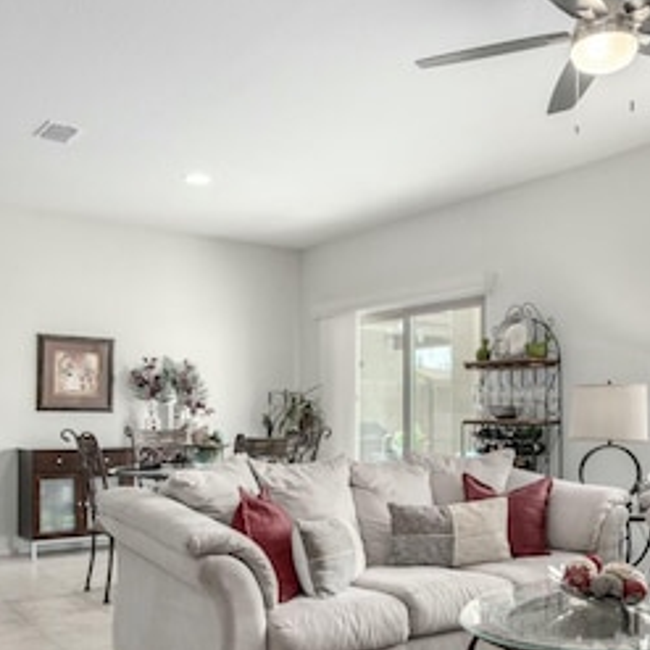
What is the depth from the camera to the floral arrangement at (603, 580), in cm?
246.8
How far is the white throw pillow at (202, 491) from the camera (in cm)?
314.8
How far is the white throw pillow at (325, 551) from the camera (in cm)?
298.6
